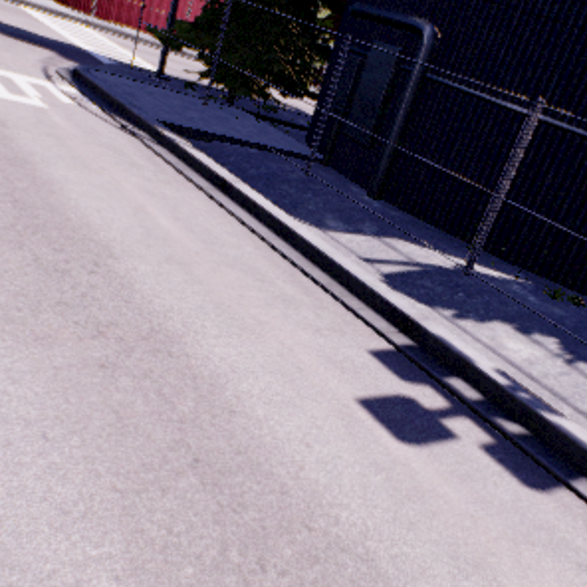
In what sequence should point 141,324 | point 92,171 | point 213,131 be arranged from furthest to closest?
point 213,131, point 92,171, point 141,324

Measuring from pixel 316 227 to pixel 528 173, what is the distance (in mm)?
4682

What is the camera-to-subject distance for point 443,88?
46.4 feet

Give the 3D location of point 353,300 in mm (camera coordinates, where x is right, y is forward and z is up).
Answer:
(832, 8326, -112)

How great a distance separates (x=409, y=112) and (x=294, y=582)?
492 inches

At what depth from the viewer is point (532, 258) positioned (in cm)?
1322

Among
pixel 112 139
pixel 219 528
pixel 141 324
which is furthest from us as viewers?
pixel 112 139

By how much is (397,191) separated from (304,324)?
28.4ft

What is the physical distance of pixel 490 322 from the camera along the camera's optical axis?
31.8 ft

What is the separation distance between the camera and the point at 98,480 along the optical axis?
13.2 feet

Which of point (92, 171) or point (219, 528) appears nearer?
point (219, 528)

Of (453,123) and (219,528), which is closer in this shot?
(219,528)

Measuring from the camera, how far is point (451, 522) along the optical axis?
4.60 m

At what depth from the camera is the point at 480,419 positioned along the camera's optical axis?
6362 mm

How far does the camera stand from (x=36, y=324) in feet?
18.3

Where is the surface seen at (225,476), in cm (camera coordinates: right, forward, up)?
(-45, 440, -128)

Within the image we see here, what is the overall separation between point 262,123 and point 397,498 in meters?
16.4

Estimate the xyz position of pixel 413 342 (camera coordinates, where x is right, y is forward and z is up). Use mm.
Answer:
(1491, 7598, -608)

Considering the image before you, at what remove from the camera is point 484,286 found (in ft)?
36.0

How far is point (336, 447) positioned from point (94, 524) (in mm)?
2065

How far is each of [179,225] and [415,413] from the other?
15.3 ft

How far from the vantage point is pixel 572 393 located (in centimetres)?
819

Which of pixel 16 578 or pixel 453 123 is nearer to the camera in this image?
pixel 16 578
